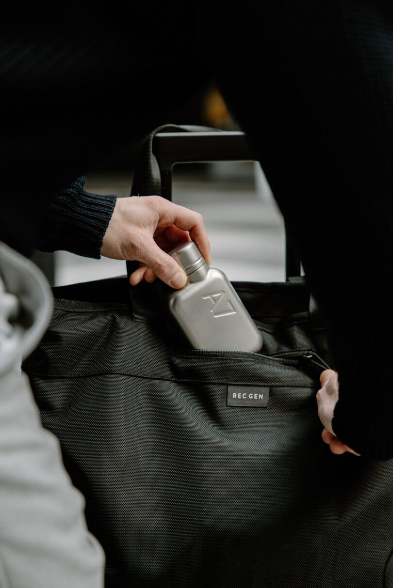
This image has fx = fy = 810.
* **the flask cap at pixel 188,256 → the zipper at pixel 276,357 length:** 6.2 in
* **distant one of the zipper at pixel 276,357, the spot at 349,43:** the zipper at pixel 276,357
* **the flask cap z-depth:** 36.5 in
* **depth to the silver metal flask:** 36.4 in
* **the spot at 4,402 depth:** 23.7 in
* **the spot at 260,52 range from camera:** 22.8 in
* **the spot at 284,502 range from camera:** 33.7 in
